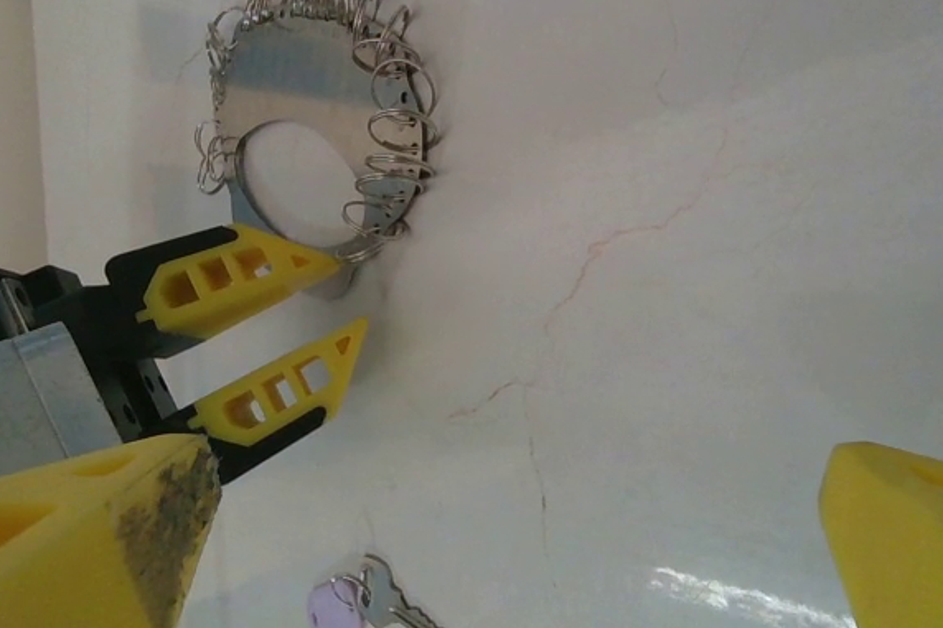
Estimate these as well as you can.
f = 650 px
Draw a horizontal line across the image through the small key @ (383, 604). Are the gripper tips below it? no
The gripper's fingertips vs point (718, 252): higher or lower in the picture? lower
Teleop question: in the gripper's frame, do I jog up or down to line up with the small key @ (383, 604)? down
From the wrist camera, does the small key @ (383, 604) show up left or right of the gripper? left
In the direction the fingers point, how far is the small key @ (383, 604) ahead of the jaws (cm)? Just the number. 8.6
